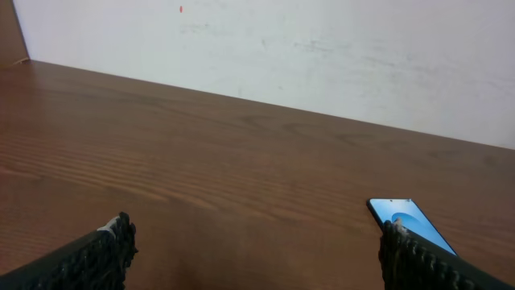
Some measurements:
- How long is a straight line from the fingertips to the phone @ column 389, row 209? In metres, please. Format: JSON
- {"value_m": 0.323}
